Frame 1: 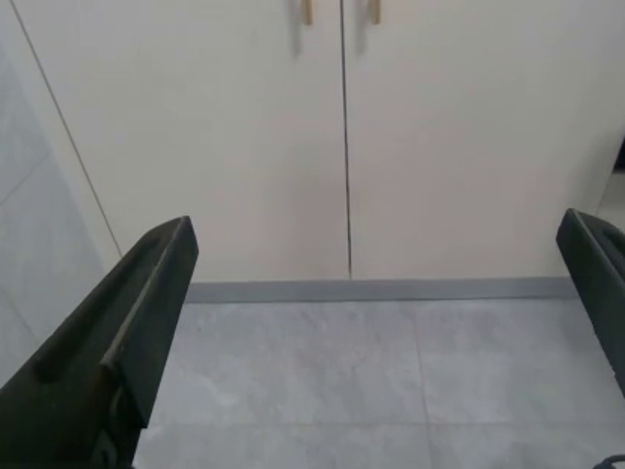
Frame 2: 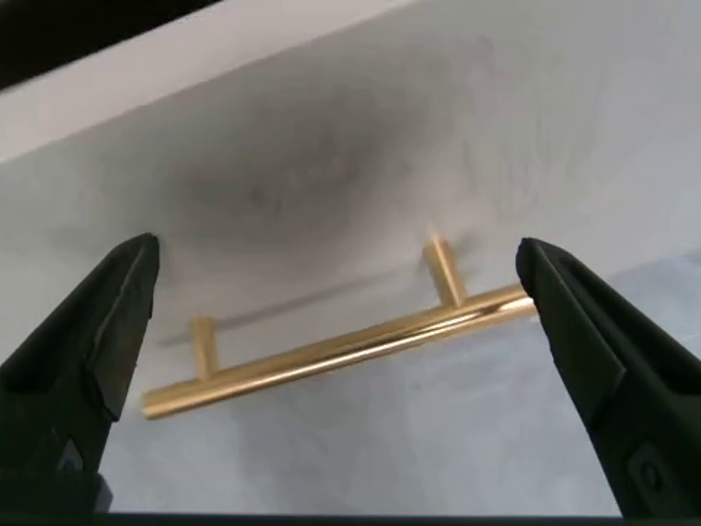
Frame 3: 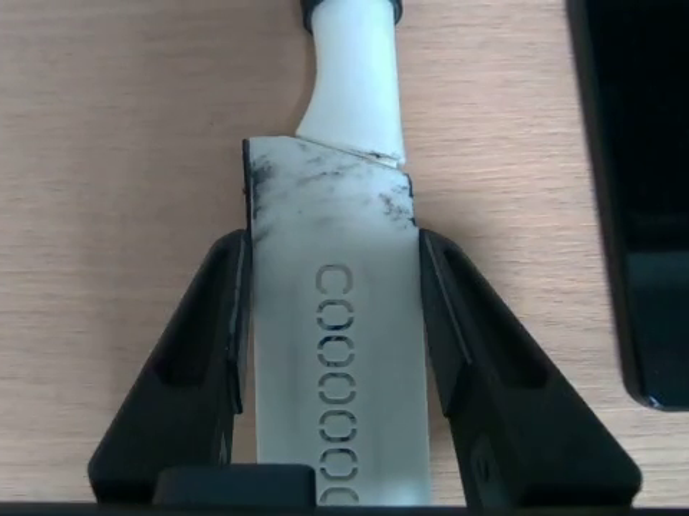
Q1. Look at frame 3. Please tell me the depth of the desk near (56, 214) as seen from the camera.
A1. around 12.4 cm

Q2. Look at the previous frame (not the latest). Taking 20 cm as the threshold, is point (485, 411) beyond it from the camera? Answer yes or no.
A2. yes

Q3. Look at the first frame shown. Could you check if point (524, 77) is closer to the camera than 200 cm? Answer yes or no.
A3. yes

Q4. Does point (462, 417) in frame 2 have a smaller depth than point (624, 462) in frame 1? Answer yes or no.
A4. yes

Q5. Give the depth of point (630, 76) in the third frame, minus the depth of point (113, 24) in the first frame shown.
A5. -48.3 cm

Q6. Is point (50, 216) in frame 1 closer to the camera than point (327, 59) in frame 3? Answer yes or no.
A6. no

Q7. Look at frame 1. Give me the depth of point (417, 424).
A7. around 79.0 cm

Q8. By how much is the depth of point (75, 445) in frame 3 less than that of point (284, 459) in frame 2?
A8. 47.4 cm

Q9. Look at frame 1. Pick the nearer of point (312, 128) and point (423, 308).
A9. point (312, 128)

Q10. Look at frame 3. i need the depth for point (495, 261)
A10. around 13.2 cm

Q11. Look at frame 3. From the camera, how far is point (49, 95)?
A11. around 13.1 cm

